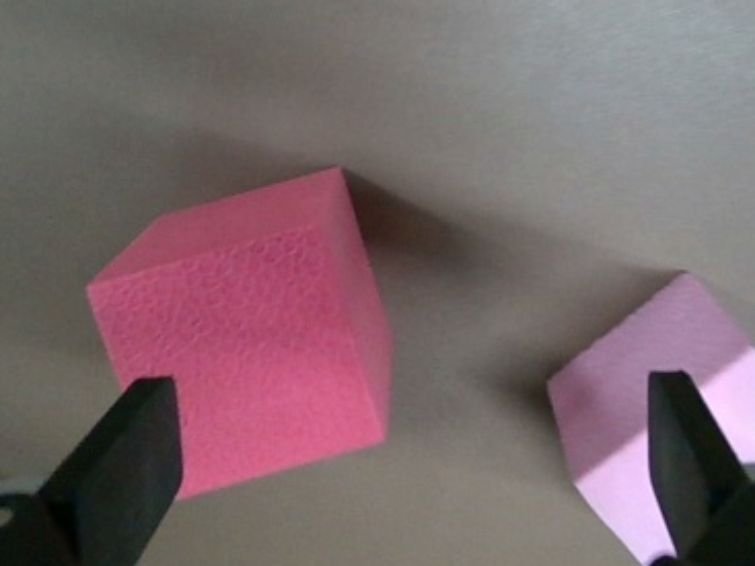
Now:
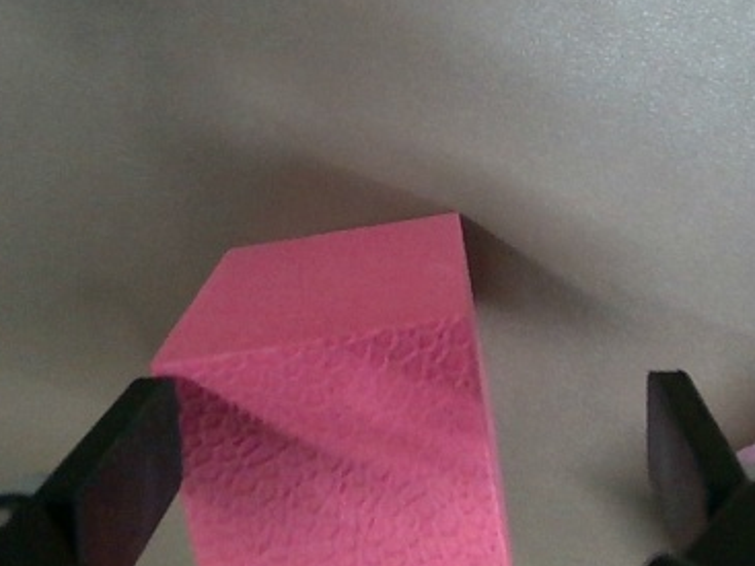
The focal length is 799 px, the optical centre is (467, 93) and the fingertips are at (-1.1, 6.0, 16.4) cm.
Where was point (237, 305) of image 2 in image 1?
[157, 246]
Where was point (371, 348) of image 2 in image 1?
[249, 255]
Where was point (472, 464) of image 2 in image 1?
[335, 337]
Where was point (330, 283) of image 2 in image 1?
[230, 223]
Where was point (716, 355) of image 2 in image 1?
[566, 262]
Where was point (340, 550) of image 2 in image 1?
[244, 416]
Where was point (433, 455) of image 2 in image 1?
[305, 335]
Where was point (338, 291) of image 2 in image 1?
[234, 227]
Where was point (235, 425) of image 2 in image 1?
[153, 324]
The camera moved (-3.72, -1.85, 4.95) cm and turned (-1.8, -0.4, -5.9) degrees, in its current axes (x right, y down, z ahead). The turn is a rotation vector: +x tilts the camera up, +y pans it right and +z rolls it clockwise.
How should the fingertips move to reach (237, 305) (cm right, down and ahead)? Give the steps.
Same point in image 1: (157, 246)
Lens distortion: small
Corrected for the turn = (157, 246) rotated by (1.8, 0.4, 5.9) degrees = (152, 188)
Shift in y = 188 - 305 = -117 px
Pixels from centre = 188 - 93 = 95 px
Depth = (focal length * move down - pixels from centre * move ahead) / shift = (799 * (-1.85) - 95 * 4.95) / (-117) = (-1478.15 - 470.25) / (-117) = -1948.4 / (-117) = 16.7 cm
Right of the camera = (x - centre x) * depth / focal length = (237 - 467) * 16.7 / 799 = -4.8 cm
Down from the camera = (y - centre y) * depth / focal length = (305 - 93) * 16.7 / 799 = 4.4 cm
Offset = (right, down, depth) - fingertips = (-4.8, 4.4, 16.7) - (-1.1, 6.0, 16.4) = (-3.7, -1.6, 0.3) cm
Between the fingers? maybe
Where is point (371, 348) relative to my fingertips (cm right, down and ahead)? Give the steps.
Same point in image 1: (249, 255)
Lens distortion: small
Corrected for the turn = (249, 255) rotated by (1.8, 0.4, 5.9) degrees = (242, 206)
Shift in y = 206 - 348 = -142 px
Pixels from centre = 206 - 93 = 113 px
Depth = (focal length * move down - pixels from centre * move ahead) / shift = (799 * (-1.85) - 113 * 4.95) / (-142) = (-1478.15 - 559.35) / (-142) = -2037.5 / (-142) = 14.3 cm
Right of the camera = (x - centre x) * depth / focal length = (371 - 467) * 14.3 / 799 = -1.7 cm
Down from the camera = (y - centre y) * depth / focal length = (348 - 93) * 14.3 / 799 = 4.6 cm
Offset = (right, down, depth) - fingertips = (-1.7, 4.6, 14.3) - (-1.1, 6.0, 16.4) = (-0.6, -1.4, -2.1) cm
Between the fingers? maybe
